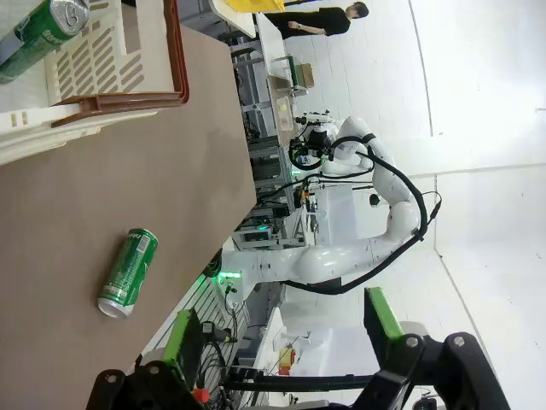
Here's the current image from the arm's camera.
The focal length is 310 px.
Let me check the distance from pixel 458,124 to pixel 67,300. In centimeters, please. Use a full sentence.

A string stretched from pixel 458,124 to pixel 67,300 would measure 470.3 cm.

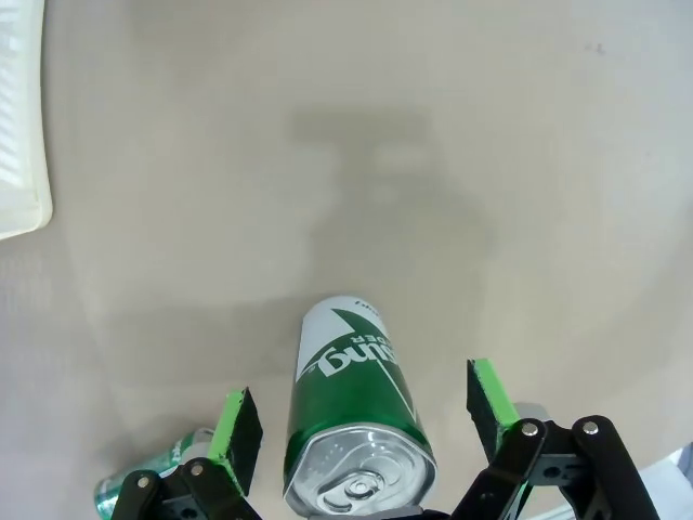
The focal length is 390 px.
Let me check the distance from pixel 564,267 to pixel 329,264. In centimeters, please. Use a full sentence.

A string stretched from pixel 564,267 to pixel 329,264 would measure 17.2 cm.

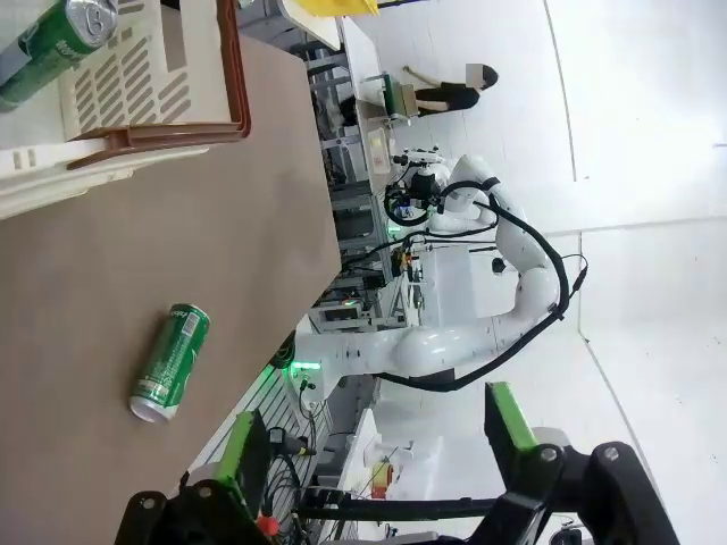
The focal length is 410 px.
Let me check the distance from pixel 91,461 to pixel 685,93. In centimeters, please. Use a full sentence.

A string stretched from pixel 91,461 to pixel 685,93 would measure 526.9 cm.

